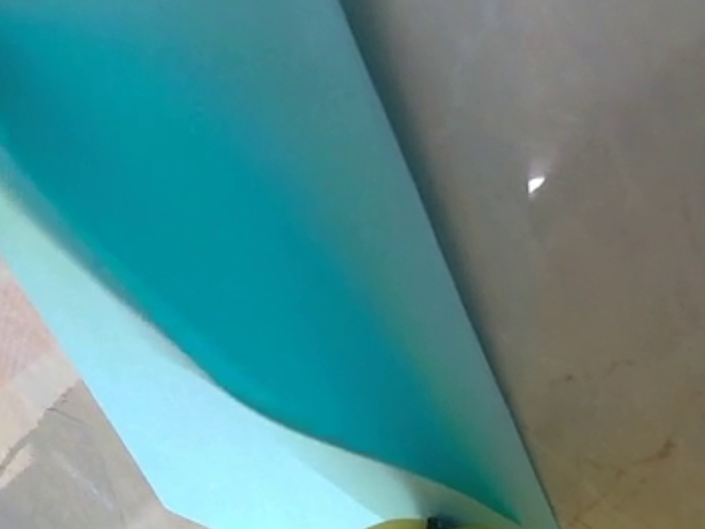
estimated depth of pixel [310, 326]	8 cm.
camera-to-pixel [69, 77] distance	9 cm.
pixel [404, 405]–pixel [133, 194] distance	4 cm.
